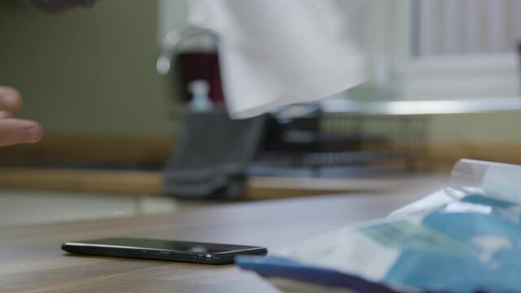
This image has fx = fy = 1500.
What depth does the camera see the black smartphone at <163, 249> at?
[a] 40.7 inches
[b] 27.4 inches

a

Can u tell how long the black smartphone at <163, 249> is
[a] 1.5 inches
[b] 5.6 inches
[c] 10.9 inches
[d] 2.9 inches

b

